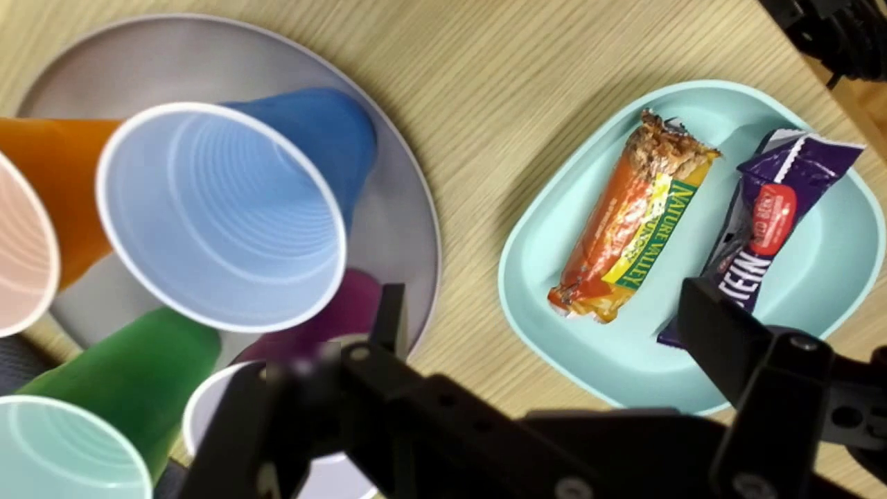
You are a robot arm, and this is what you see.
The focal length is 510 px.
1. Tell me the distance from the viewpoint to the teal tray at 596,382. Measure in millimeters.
Around 337 millimeters
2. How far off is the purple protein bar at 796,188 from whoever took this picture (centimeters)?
Around 25.5 centimeters
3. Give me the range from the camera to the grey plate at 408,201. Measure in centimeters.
Around 30.4 centimeters
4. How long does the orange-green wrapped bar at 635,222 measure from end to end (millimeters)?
Around 117 millimeters
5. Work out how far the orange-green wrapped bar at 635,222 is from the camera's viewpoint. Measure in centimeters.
Around 27.6 centimeters
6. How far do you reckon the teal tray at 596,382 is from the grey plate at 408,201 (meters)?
Around 0.172 meters
